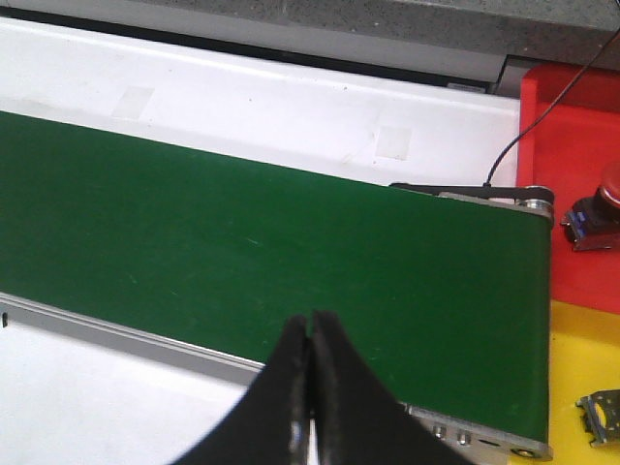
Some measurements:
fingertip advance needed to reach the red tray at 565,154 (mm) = 345
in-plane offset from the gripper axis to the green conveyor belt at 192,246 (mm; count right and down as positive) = (-84, +62)
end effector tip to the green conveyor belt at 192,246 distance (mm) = 231
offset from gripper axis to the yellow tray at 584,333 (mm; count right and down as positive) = (+199, +130)
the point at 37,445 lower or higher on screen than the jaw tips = lower
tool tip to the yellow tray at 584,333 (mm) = 314
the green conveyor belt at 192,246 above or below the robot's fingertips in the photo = above
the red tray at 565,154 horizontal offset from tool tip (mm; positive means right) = +235
